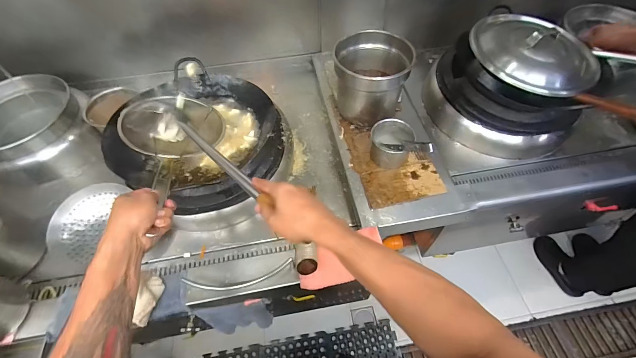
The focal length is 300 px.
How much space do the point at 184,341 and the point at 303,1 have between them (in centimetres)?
155.1

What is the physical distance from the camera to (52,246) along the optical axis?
0.76m

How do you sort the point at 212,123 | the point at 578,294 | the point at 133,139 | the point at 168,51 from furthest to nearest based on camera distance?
the point at 578,294, the point at 168,51, the point at 212,123, the point at 133,139

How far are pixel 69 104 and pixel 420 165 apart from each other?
1.11 meters

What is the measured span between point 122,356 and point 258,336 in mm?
1092

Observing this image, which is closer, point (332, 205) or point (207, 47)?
point (332, 205)

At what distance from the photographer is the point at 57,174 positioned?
0.97 m

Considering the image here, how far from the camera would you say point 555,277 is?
57.13 inches

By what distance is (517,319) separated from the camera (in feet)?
4.52

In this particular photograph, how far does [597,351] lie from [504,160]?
1043 millimetres

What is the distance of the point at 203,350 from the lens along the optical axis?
50.46 inches

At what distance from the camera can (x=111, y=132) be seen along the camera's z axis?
29.94 inches

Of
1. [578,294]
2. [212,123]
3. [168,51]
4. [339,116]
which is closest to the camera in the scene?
[212,123]

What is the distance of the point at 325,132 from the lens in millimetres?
1065

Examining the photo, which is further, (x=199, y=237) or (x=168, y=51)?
(x=168, y=51)

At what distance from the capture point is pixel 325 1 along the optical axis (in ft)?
3.71

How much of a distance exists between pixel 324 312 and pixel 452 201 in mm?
833

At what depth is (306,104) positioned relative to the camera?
45.38 inches

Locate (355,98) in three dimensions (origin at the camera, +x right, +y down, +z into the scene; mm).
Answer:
(115, -249, 921)

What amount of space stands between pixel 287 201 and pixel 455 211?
2.007 ft

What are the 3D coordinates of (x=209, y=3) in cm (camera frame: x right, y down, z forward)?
(-41.1, -66.8, 113.4)

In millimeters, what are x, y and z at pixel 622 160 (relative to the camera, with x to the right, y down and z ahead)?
(918, -55, 901)

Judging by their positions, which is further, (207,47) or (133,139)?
(207,47)
